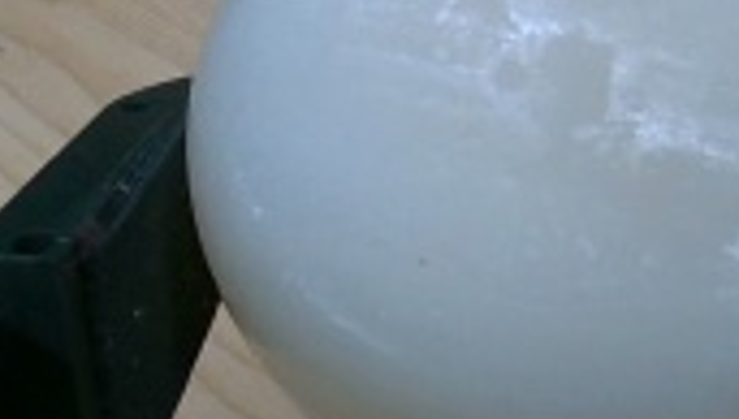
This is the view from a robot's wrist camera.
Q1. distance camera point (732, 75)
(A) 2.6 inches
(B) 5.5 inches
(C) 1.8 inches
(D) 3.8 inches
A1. (A)

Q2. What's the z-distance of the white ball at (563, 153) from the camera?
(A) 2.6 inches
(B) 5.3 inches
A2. (A)

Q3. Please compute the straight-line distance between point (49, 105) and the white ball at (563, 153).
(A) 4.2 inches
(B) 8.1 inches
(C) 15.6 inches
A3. (B)

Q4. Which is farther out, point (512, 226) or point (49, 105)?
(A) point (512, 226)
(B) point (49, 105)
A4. (B)

